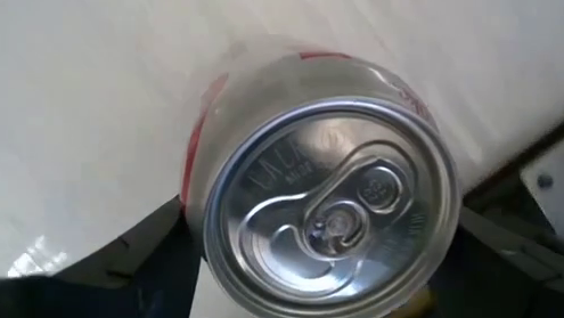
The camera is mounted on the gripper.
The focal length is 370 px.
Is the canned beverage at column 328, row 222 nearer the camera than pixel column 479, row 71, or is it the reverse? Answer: the canned beverage at column 328, row 222
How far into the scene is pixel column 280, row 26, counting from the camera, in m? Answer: 0.20 m
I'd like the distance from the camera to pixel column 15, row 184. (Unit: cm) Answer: 22 cm
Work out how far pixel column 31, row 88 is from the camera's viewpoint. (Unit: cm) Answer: 20 cm
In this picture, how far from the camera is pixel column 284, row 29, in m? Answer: 0.20 m
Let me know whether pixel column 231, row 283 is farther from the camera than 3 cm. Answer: yes
